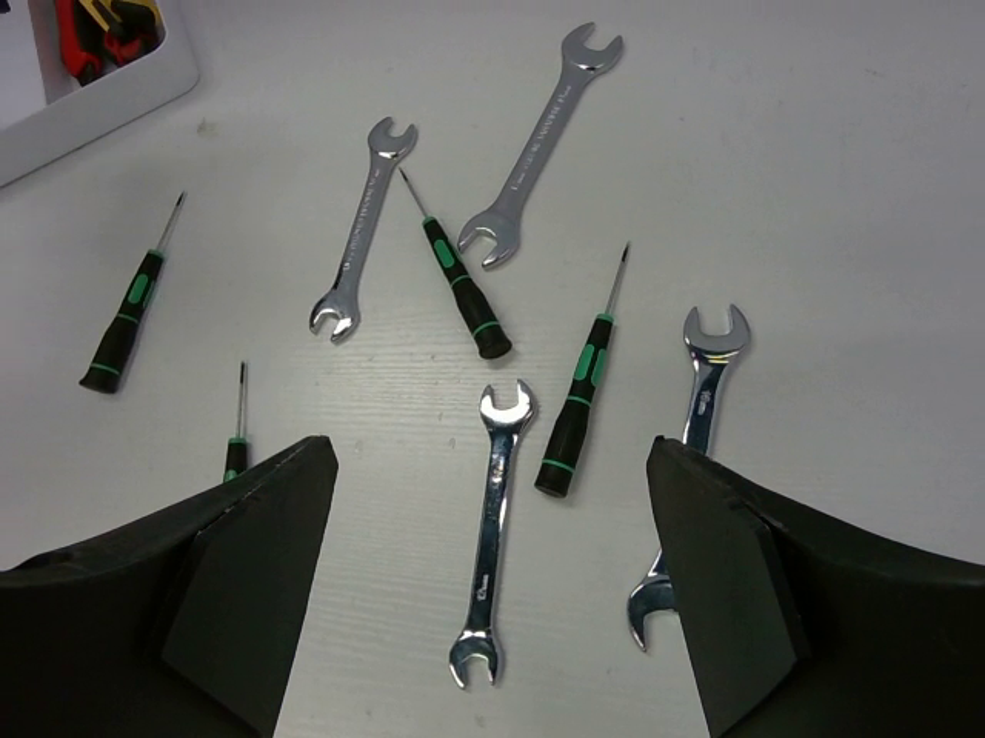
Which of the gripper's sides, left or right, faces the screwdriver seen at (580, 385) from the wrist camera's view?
right

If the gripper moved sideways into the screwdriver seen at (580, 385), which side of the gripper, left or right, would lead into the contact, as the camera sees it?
right

